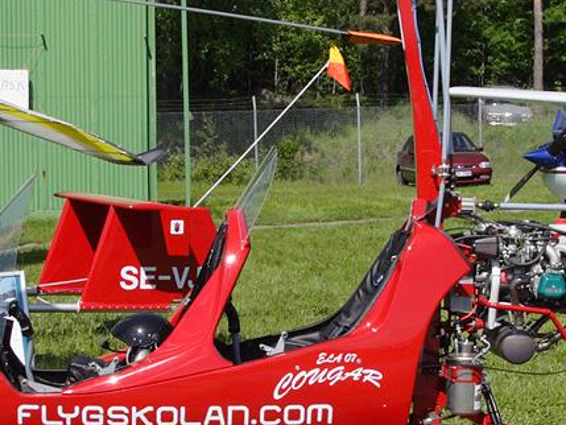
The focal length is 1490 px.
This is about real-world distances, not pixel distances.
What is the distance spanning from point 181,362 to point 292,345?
0.63 meters

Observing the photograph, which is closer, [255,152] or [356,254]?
[356,254]

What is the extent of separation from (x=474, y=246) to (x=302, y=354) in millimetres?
918

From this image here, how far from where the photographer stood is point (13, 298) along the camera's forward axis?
6.80 meters

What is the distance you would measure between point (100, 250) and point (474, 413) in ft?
15.8

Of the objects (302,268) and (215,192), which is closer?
(302,268)

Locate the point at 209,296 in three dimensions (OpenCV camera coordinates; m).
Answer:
(-0.32, 0.36, 6.36)

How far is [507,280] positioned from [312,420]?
1.08 m

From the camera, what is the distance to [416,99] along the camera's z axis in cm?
605

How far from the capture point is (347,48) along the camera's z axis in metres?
50.7

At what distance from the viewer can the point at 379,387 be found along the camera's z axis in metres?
6.24

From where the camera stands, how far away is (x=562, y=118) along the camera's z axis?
62.0ft

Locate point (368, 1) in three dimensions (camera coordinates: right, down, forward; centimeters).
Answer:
(261, -640, 4588)

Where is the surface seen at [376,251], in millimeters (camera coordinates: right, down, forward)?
(1196, 500, 19027)

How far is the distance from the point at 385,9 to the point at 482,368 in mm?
40789

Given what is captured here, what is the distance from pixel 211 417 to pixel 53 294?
210 inches

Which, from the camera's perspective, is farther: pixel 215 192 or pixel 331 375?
pixel 215 192

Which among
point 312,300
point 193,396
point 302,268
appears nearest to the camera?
point 193,396

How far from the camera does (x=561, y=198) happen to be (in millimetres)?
21260

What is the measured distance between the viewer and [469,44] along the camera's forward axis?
49.7 m

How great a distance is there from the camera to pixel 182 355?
6196 millimetres

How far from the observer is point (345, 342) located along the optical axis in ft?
20.6

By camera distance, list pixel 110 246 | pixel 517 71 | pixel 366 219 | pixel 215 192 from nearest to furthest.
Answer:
pixel 110 246 < pixel 366 219 < pixel 215 192 < pixel 517 71
